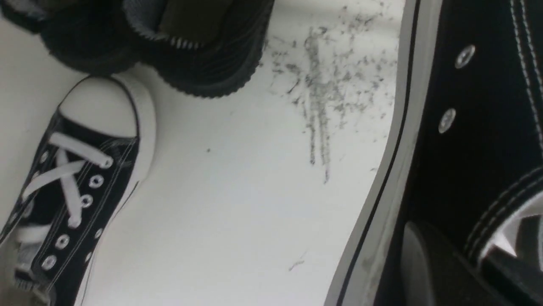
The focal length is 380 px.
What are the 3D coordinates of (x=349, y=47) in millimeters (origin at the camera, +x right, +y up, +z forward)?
(67, 109, 372)

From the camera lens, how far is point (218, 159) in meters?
0.38

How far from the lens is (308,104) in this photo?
14.68 inches

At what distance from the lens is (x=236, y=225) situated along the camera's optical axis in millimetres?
374

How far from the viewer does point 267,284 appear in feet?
1.22

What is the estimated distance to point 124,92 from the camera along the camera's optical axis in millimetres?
329

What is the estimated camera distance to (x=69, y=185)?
30.5 cm

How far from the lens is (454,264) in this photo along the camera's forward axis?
0.09 m

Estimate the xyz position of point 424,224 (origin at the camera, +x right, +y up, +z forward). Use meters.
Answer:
(0.039, -0.017, 0.105)

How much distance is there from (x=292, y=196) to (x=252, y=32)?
160 mm

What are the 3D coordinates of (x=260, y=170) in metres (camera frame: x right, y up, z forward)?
(-0.018, -0.010, 0.374)

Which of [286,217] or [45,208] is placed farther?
[286,217]

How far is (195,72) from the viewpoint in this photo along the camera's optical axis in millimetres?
287

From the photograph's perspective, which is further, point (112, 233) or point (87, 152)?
point (112, 233)

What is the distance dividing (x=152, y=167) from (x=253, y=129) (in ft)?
0.34

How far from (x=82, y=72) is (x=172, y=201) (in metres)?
0.14

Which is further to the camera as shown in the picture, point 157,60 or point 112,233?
point 112,233

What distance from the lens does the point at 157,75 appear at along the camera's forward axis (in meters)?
0.38

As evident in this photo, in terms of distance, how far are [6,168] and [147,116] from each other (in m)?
0.15

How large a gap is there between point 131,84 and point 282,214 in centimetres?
18.4
